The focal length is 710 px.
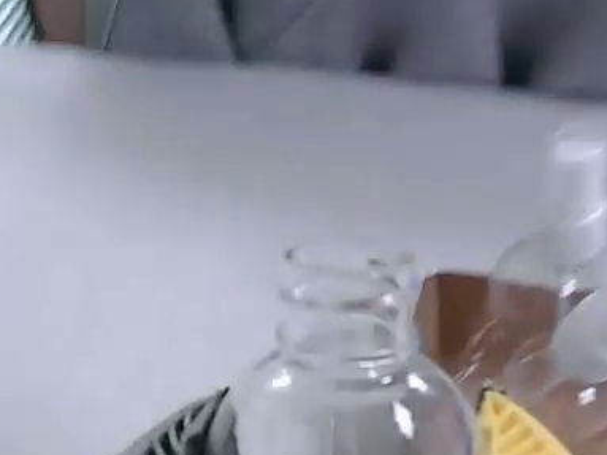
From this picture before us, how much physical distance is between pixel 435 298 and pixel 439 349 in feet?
0.078

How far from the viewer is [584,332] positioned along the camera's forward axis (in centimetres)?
22.3

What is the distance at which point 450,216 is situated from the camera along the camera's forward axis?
40.0 centimetres

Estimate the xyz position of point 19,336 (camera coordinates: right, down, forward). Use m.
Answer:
(-0.131, 0.051, 0.329)

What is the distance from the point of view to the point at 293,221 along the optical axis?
1.281 ft

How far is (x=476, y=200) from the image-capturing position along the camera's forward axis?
1.346ft

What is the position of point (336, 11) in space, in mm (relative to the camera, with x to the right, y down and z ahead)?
(21, -135, 461)

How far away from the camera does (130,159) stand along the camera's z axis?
1.358 ft

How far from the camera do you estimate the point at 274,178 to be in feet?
1.349

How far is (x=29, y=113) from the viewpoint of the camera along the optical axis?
434mm

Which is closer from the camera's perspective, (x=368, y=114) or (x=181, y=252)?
(x=181, y=252)

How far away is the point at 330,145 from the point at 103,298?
6.51 inches

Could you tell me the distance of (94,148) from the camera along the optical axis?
41.8 centimetres

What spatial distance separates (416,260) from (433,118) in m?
0.120

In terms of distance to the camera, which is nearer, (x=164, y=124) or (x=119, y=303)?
(x=119, y=303)

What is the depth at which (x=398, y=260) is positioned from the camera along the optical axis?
376mm

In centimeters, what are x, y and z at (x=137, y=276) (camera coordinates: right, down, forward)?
(-8.3, 2.5, 35.7)

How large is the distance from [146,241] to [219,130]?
0.096m

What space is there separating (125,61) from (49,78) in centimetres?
5.0

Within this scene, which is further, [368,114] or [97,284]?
[368,114]

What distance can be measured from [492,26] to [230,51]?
17.0cm
